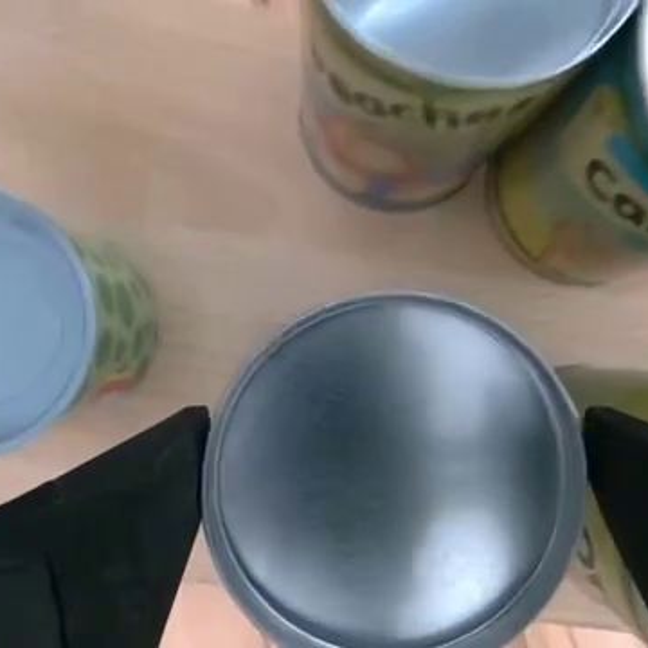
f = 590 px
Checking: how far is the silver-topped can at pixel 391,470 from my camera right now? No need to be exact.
4 in

